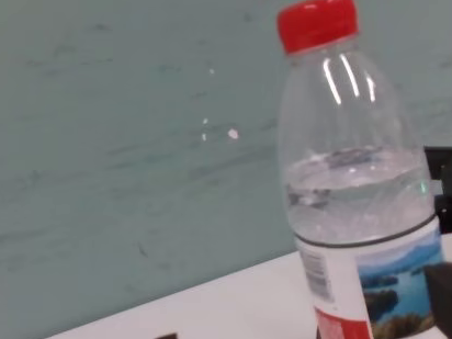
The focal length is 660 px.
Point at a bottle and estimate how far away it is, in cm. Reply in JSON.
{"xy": [362, 198], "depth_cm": 27.5}
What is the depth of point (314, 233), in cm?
29.2
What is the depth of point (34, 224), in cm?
55.7
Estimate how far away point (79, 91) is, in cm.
54.3
